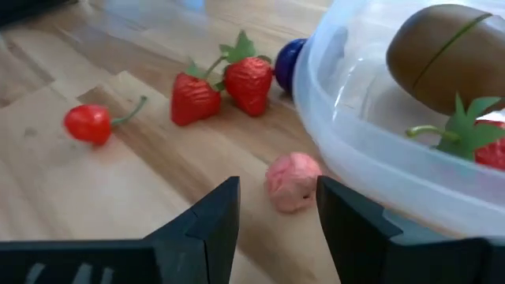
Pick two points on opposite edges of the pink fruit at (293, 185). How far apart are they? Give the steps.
Physical size ≈ 2.8 cm
Endpoints: (293, 152), (293, 212)
Size in the image = 212 - 152 = 60 px
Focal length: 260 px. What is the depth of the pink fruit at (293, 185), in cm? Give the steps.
Distance from the camera = focal length × physical size / size in the image = 260 × 2.8 / 60 = 12.1 cm
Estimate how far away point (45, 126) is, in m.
0.183
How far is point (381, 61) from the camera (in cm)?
19.5
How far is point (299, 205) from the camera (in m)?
0.119
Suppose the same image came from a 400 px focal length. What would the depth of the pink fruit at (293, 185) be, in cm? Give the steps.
Distance from the camera = focal length × physical size / size in the image = 400 × 2.8 / 60 = 18.7 cm
